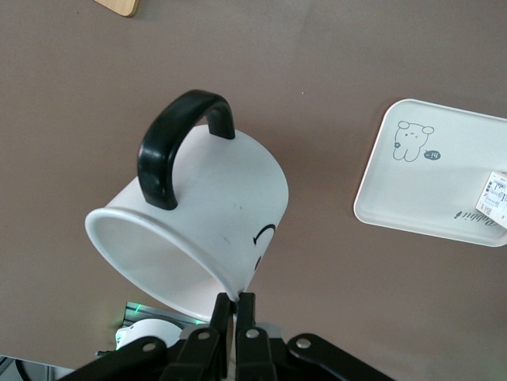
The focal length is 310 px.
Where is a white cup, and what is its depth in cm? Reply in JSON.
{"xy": [194, 248], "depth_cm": 13.0}
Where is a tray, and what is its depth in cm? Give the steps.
Location: (436, 154)
Opposite edges: (428, 234), (452, 108)
Apparent size = √((452 − 428)² + (234 − 108)²) = 128 px
True size ≈ 22.6 cm
Distance = focal length × true size / apparent size = 310 × 22.6 / 128 = 54.7 cm
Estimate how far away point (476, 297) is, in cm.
62.5
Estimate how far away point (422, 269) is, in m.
0.601
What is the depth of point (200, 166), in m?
0.152
